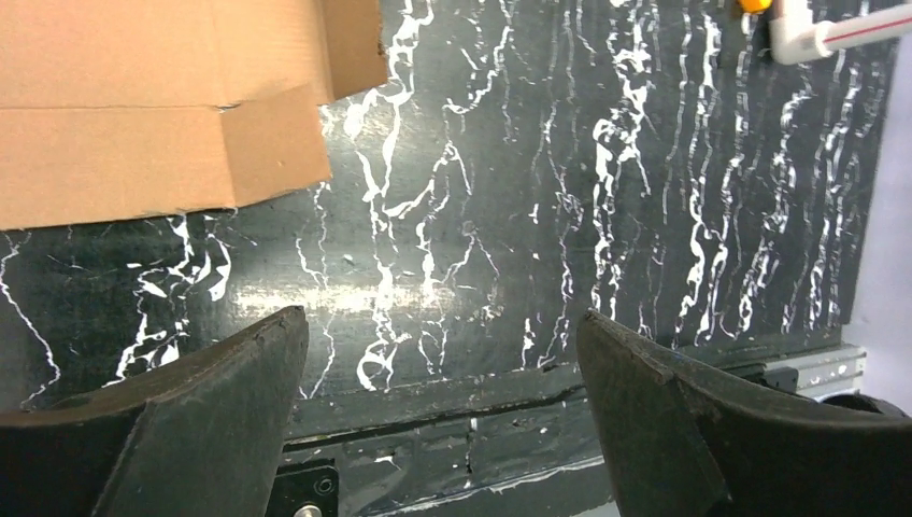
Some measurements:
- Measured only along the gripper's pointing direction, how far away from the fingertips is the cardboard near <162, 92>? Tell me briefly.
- The approach-axis offset between the TCP and the cardboard near <162, 92> is 147 mm.
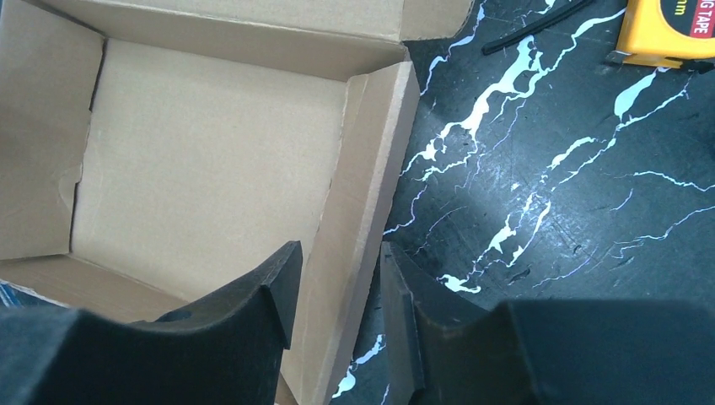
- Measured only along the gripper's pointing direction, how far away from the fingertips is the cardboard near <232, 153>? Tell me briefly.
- The approach-axis offset between the TCP and the cardboard near <232, 153> is 113 mm.
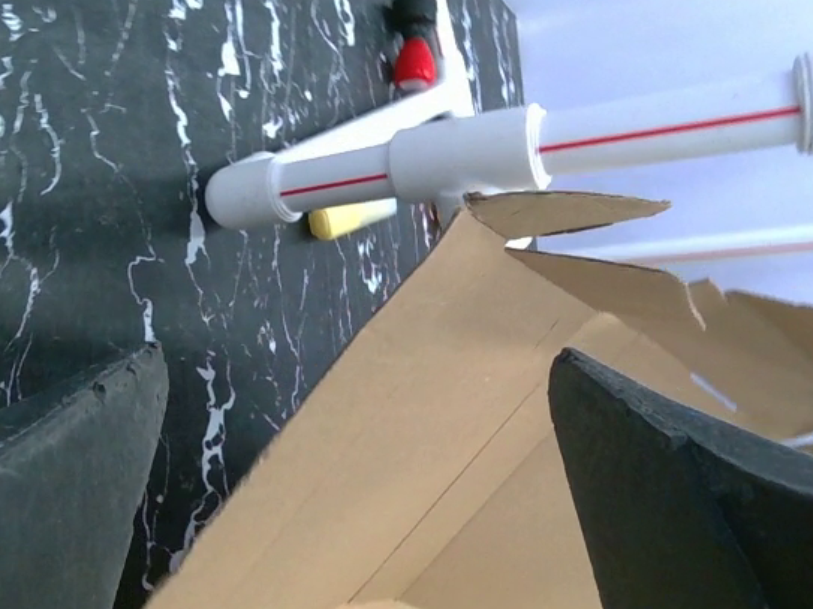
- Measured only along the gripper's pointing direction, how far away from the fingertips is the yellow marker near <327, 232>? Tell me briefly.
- The approach-axis offset between the TCP and the yellow marker near <327, 232> is 208 mm.
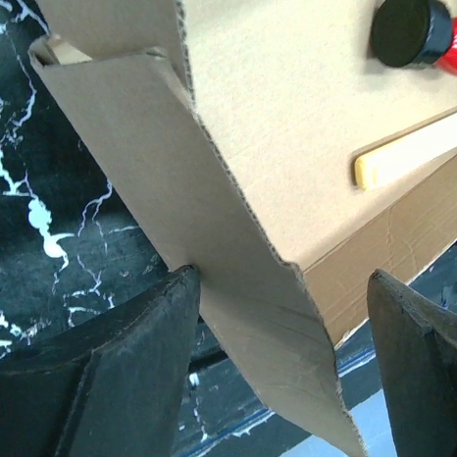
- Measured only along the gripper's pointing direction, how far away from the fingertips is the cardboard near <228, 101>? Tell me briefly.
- The approach-axis offset between the TCP and the cardboard near <228, 101> is 90 mm.
